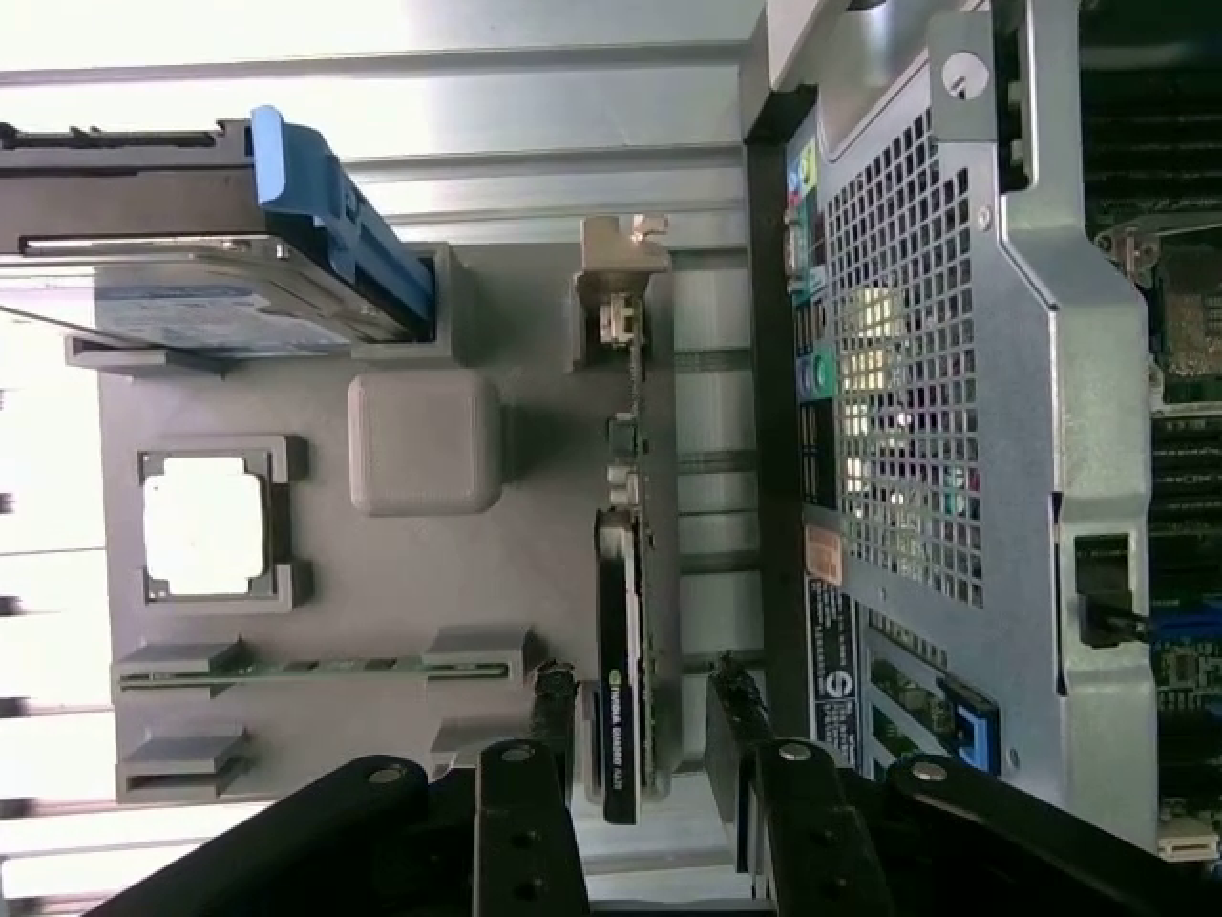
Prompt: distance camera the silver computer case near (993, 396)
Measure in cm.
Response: ~14.8cm

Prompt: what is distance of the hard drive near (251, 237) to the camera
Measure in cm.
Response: ~13.7cm

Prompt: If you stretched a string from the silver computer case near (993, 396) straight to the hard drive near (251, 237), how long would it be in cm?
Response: ~14.5cm

